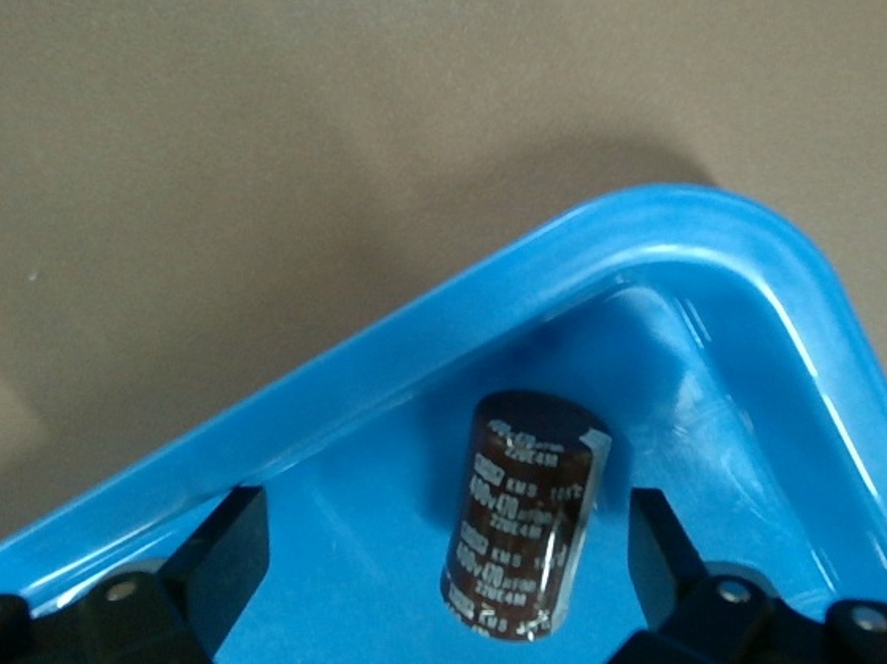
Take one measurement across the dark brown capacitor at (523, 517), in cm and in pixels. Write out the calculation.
Real size ≈ 2.7 cm
Edges: (462, 505), (585, 530)
Size in the image = sqrt((585 - 462)^2 + (530 - 505)^2) = 126 px
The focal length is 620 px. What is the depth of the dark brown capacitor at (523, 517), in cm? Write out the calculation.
Depth = focal length * real size / size in the image = 620 * 2.7 / 126 = 13.3 cm
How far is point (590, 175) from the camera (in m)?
0.14
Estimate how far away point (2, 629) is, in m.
0.09
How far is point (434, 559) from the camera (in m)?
0.16
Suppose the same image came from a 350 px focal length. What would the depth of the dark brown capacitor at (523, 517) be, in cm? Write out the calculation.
Depth = focal length * real size / size in the image = 350 * 2.7 / 126 = 7.5 cm
